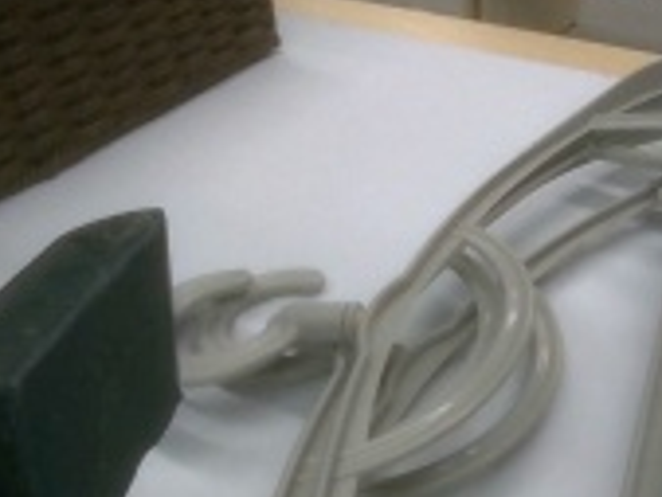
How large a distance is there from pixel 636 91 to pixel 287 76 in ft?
0.690

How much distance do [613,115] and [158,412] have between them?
1.071ft

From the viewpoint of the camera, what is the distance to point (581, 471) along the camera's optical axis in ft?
0.818

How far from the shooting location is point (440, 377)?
28.2 centimetres

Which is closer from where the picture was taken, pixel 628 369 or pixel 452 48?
pixel 628 369

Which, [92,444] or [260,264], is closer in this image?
[92,444]

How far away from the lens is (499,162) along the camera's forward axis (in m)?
0.402

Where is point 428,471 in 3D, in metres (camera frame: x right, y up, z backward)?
(0.029, -0.064, -0.247)

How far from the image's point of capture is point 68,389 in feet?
0.253

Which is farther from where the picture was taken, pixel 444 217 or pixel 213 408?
pixel 444 217

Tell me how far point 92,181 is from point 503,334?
0.746 ft

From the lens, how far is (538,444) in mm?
260

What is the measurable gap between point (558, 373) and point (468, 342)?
3.3 centimetres

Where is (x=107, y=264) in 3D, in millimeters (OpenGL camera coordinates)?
(-22, -1, -87)

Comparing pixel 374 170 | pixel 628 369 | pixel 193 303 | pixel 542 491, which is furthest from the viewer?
pixel 374 170

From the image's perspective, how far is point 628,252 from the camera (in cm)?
33.4

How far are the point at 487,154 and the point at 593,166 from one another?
0.051 meters

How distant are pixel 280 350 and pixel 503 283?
0.266 feet

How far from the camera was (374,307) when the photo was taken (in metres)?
0.307

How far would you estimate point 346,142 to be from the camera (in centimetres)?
43.3

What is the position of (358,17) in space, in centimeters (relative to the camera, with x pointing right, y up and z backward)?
(2.2, 17.3, -62.9)

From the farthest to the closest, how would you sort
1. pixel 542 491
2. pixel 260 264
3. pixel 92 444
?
1. pixel 260 264
2. pixel 542 491
3. pixel 92 444

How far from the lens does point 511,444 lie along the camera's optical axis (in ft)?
0.828
